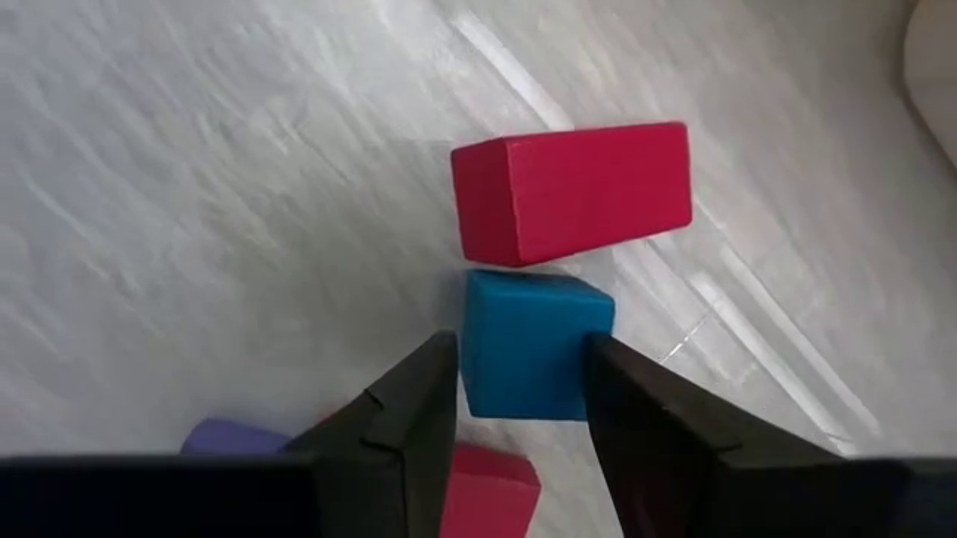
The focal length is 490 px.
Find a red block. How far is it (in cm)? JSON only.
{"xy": [562, 193], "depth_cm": 9.7}
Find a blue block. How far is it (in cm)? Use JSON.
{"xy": [533, 313], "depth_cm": 9.9}
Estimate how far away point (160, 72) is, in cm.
11.0
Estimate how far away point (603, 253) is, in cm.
12.9
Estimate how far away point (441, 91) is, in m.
0.117
